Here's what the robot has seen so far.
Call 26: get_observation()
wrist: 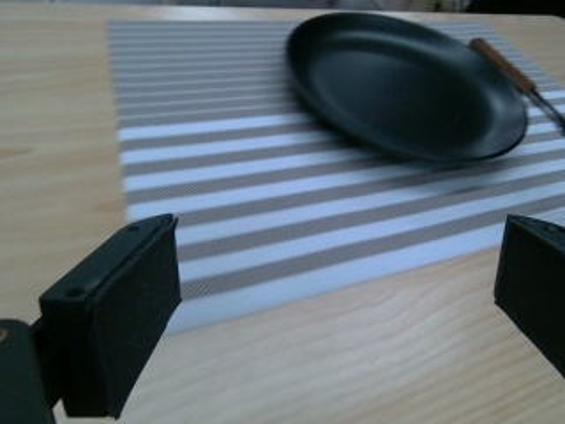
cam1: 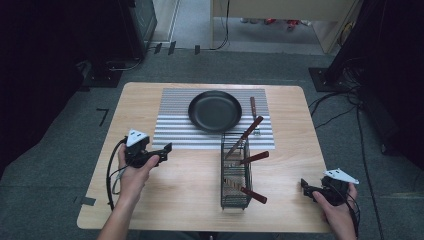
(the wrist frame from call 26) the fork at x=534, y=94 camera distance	15.5 inches.
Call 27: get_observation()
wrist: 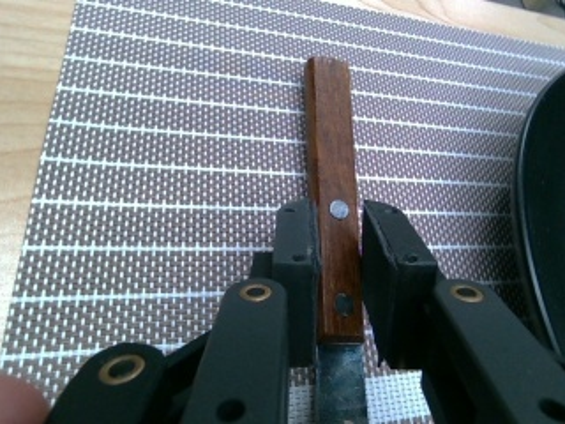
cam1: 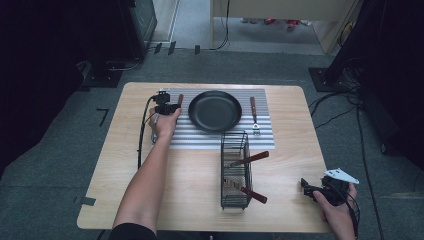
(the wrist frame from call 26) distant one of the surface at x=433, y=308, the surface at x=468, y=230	The surface at x=468, y=230.
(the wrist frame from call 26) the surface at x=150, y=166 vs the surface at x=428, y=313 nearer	The surface at x=428, y=313.
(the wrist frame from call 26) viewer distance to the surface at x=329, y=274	8.8 inches.
